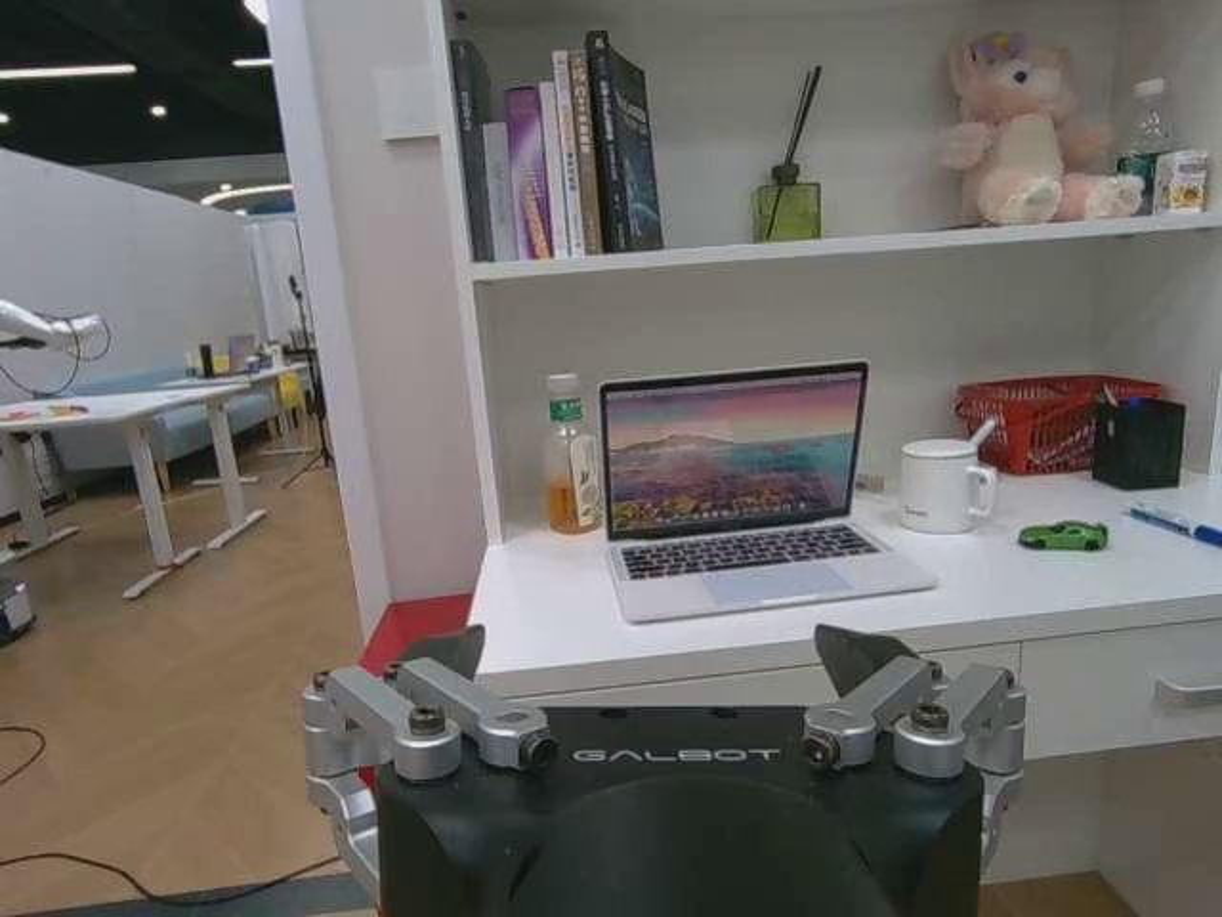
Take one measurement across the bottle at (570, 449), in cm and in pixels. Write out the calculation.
Physical size ≈ 20.3 cm
Endpoints: (565, 374), (576, 534)
Apparent size = √((576 − 565)² + (534 − 374)²) = 160 px
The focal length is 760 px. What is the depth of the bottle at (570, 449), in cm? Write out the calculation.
Distance = focal length × physical size / apparent size = 760 × 20.3 / 160 = 96.4 cm
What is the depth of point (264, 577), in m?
3.120
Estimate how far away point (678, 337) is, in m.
1.146
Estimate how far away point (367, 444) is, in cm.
114.7
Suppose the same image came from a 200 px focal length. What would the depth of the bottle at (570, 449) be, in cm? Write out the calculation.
Distance = focal length × physical size / apparent size = 200 × 20.3 / 160 = 25.4 cm
